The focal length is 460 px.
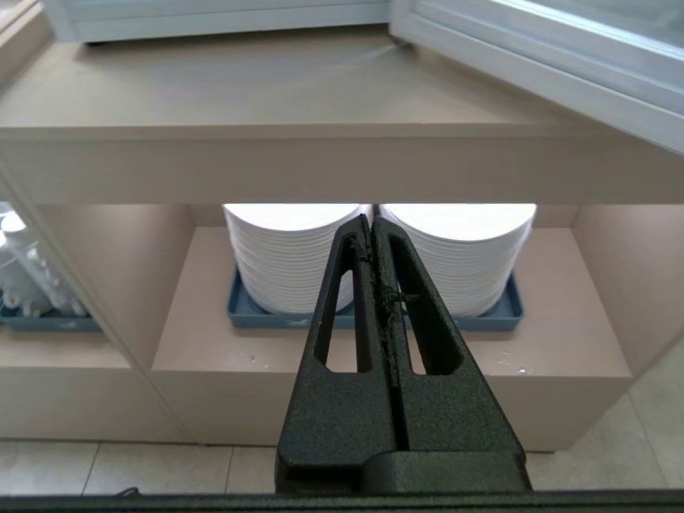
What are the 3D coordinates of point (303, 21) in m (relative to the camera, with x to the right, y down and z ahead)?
(-0.042, -0.251, 0.494)

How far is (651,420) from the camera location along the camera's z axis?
114.7 cm

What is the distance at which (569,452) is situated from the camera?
3.589ft

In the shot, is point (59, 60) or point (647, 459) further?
point (647, 459)

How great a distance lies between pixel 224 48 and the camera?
0.496 m

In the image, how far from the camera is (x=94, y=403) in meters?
0.925

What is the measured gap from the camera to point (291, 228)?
0.678 meters

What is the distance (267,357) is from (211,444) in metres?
0.425

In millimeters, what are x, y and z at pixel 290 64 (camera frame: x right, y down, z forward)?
(-53, -195, 471)

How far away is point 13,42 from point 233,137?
0.278m

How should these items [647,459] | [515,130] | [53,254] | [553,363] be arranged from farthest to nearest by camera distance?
[647,459] → [553,363] → [53,254] → [515,130]

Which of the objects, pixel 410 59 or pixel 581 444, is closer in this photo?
pixel 410 59

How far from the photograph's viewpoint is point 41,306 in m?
0.845

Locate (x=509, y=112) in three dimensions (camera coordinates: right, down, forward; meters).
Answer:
(0.147, -0.127, 0.411)

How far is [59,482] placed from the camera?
3.497 feet

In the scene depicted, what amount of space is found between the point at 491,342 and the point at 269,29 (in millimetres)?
620

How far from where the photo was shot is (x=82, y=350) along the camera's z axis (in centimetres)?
83.0

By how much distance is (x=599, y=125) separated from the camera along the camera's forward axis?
1.315 feet

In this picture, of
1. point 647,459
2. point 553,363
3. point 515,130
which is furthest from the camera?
point 647,459

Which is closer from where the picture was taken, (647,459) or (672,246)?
(672,246)

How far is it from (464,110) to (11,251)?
2.483 feet

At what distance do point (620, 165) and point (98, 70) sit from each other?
1.714ft

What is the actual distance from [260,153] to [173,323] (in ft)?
1.785
